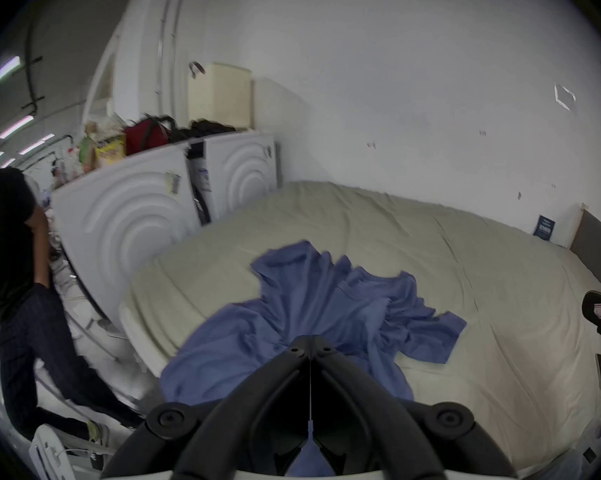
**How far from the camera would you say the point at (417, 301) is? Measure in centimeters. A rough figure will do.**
33 cm

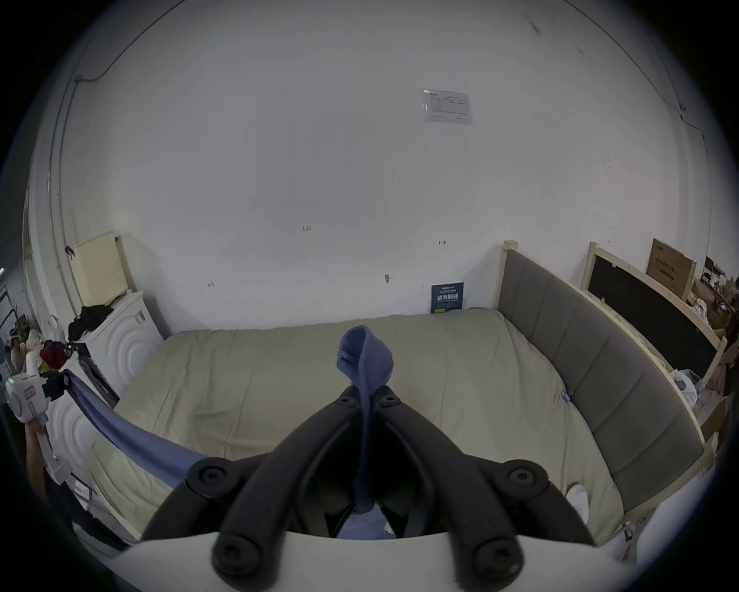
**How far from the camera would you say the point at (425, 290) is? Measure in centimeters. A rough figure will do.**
108 cm

